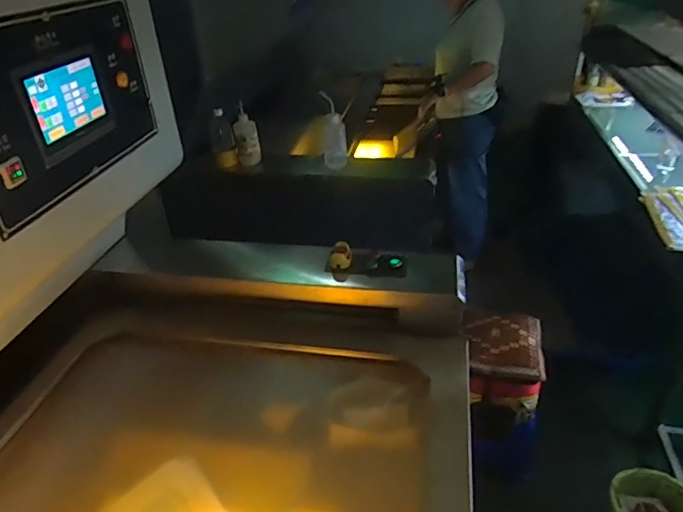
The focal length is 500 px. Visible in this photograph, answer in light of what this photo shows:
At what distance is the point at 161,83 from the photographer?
41.62 inches

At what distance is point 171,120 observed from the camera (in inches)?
43.76

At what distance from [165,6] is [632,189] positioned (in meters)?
2.055

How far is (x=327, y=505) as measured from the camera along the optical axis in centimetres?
96.2

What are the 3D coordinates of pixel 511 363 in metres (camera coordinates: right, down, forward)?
(0.563, 0.355, 1.652)

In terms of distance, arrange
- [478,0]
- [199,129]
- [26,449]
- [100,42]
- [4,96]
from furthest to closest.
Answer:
[478,0] > [199,129] > [26,449] > [100,42] > [4,96]

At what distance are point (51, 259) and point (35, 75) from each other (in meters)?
0.285

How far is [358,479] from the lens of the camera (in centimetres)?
95.6

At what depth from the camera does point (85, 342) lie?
111.7 centimetres

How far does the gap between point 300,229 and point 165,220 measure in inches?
20.75

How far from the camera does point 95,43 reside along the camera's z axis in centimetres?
83.0

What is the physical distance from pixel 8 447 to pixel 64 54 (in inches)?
28.76

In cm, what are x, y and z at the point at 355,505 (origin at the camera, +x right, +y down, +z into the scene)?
(2.7, 46.2, 92.3)

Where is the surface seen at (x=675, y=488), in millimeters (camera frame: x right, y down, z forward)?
(1041, 726, 1553)

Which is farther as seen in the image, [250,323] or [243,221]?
[243,221]

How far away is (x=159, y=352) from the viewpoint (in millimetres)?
1171

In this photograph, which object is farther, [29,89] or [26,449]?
[26,449]

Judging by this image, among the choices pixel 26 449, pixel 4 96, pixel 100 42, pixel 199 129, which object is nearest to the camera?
pixel 4 96

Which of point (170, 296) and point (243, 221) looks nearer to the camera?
point (170, 296)

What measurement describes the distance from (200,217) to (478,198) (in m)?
1.579

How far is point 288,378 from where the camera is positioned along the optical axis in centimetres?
117.5

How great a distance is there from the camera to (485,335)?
5.782ft

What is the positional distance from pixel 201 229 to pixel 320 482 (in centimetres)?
114.7
